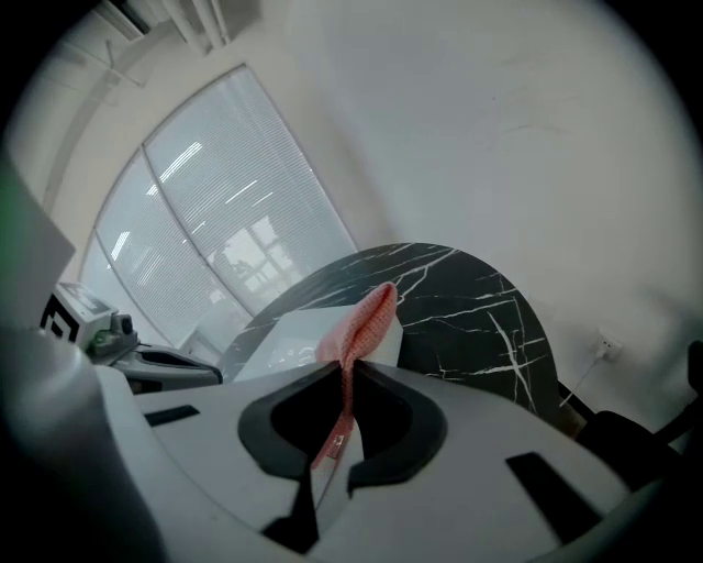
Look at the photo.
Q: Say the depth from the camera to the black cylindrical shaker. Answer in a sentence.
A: There isn't a black cylindrical shaker in this view.
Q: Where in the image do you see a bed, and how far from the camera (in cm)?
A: I can't answer that: there isn't a bed in the photo.
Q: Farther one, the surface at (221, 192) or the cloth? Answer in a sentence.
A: The surface at (221, 192) is deeper.
